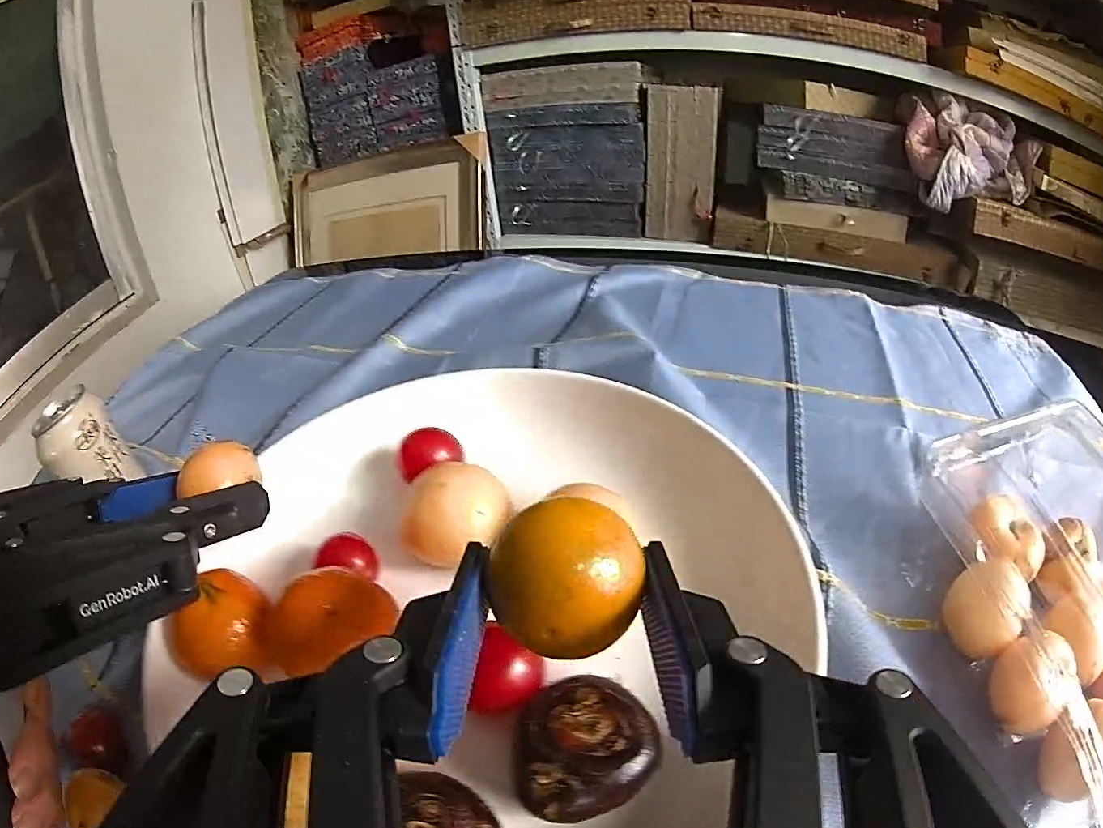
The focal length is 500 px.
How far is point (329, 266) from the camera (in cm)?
58.9
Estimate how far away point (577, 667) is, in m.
0.161
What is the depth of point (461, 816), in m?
0.103
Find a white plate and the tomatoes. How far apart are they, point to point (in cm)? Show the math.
White plate: pixel (733, 468), depth ≈ 18.7 cm
Tomatoes: pixel (431, 452), depth ≈ 21.8 cm
Difference in the image plane ≈ 12.6 cm
Depth difference = 21.8 - 18.7 = 3.1 cm
Straight-line distance = √(difference in the image plane² + depth difference²) = √(12.6² + 3.1²) = 13.0 cm
